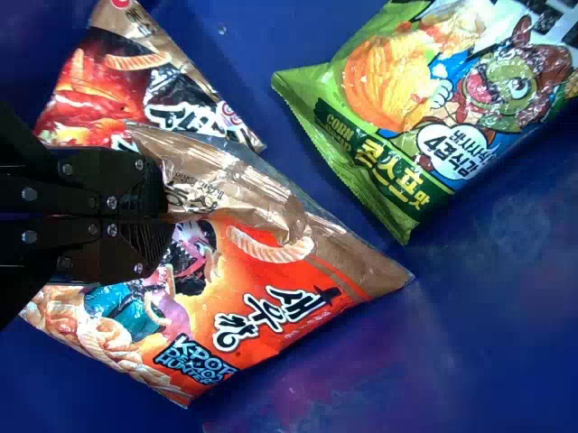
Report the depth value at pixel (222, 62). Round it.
Approximately 25 cm.

